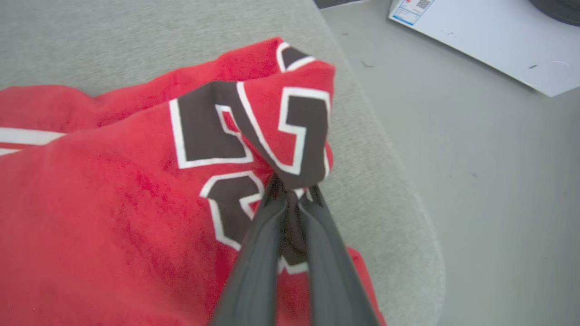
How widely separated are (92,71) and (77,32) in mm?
37

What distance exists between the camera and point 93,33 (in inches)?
5.92

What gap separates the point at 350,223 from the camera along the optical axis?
0.149 meters

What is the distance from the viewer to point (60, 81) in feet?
0.452

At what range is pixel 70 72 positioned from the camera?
0.140m

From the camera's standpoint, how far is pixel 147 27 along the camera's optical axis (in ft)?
0.521

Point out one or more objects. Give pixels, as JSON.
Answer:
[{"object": "red jersey-style shirt", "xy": [113, 203]}, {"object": "pale grey floor", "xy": [476, 158]}]

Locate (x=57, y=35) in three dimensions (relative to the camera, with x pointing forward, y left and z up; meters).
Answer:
(0.146, 0.163, 0.088)

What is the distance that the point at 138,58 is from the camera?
151 mm

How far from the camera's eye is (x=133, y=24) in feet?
0.517

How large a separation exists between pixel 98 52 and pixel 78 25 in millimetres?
31

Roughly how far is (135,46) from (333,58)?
0.485 ft

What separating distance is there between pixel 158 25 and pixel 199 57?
40 millimetres

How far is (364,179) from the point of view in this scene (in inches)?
6.18

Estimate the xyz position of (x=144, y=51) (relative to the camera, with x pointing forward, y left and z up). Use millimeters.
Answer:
(153, 102, 77)
